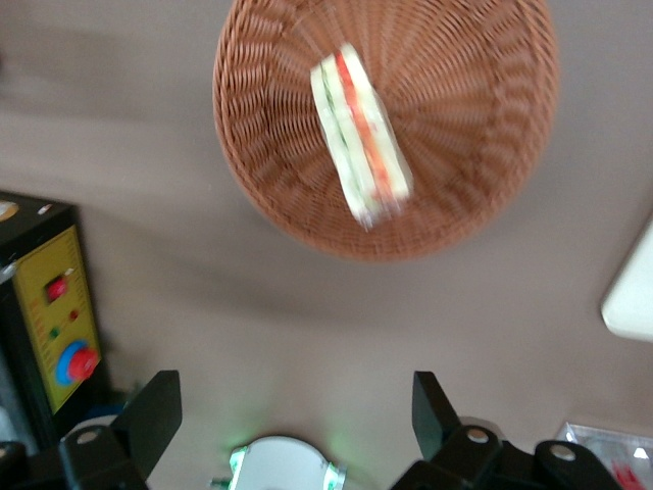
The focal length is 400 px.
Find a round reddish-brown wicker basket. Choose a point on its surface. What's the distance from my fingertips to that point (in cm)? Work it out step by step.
Where the fingertips would meet: at (299, 377), depth ≈ 16.3 cm
Round reddish-brown wicker basket: at (463, 71), depth ≈ 36.3 cm
Forward = object depth - fingertip depth = 36.3 - 16.3 = 20.0 cm
Right of the fingertips ≈ 13.6 cm
Down from the fingertips ≈ -21.7 cm
Total distance = √(forward² + right² + down²) = √(20.0² + 13.6² + (-21.7)²) = 32.5 cm
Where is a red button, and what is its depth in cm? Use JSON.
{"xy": [83, 364], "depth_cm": 52.2}
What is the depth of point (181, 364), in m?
0.603
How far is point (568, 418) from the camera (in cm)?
56.2
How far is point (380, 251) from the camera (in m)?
0.416
